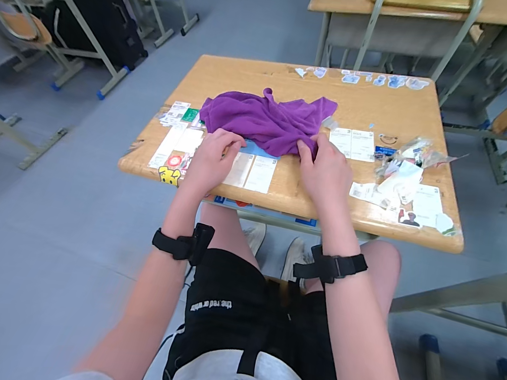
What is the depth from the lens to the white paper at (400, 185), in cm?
35.3
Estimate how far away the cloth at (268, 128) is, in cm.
43.5
